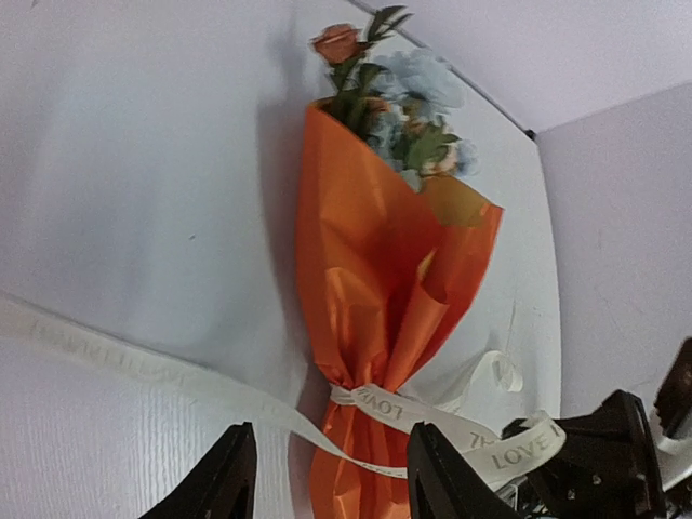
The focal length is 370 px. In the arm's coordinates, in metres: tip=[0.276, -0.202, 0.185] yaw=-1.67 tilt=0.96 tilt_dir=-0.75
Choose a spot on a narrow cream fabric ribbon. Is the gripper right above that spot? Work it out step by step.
Narrow cream fabric ribbon: at (162, 373)
Where the gripper would land: (167, 380)
Gap right in the picture: about -0.004 m
Gap up in the picture: about 0.006 m
Picture right, in the arm's axes = (cos(yaw), sin(yaw)) = (cos(-1.67), sin(-1.67)) = (-0.099, -0.995)
Picture up, in the arm's axes = (-sin(yaw), cos(yaw)) = (0.995, -0.099)
Move = gap right * picture right + gap up * picture up = -0.004 * (-0.099, -0.995) + 0.006 * (0.995, -0.099) = (0.006, 0.003) m
Target = tip + move = (0.276, -0.202) + (0.006, 0.003) = (0.282, -0.199) m
Distance to move = sqrt(0.006^2 + 0.003^2) = 0.007 m
Lined up (within 0.02 m)? 0.007 < 0.02, so yes
